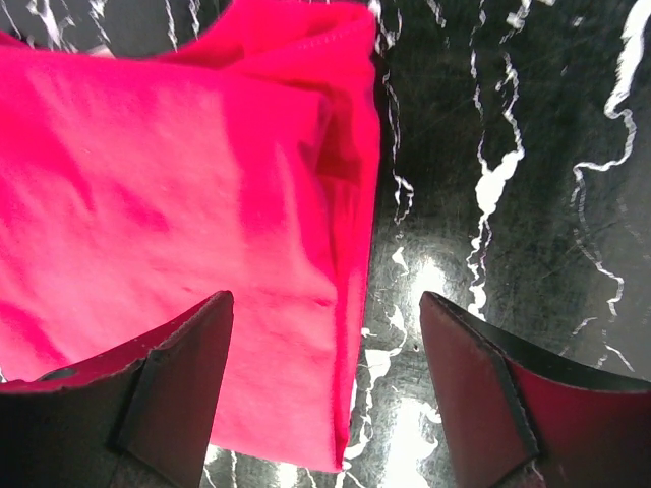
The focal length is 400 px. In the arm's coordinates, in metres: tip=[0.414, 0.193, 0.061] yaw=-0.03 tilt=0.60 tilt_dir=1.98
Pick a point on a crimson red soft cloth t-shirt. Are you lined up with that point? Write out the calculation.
Crimson red soft cloth t-shirt: pixel (173, 178)
Going straight down, the gripper lands at: (347, 266)
Error right in the picture ≈ -0.073 m
Error up in the picture ≈ 0.040 m
Picture right, in the arm's axes = (cos(yaw), sin(yaw)) = (cos(-0.03), sin(-0.03)) = (1.000, -0.030)
Picture up, in the arm's axes = (-sin(yaw), cos(yaw)) = (0.030, 1.000)
Move = error right · picture right + error up · picture up = -0.073 · (1.000, -0.030) + 0.040 · (0.030, 1.000) = (-0.072, 0.042) m
Goal = tip + move = (0.414, 0.193) + (-0.072, 0.042) = (0.342, 0.235) m
Length of the move = √((-0.072)² + 0.042²) = 0.083 m
Lined up (within 0.02 m)? 0.083 ≥ 0.02, so no
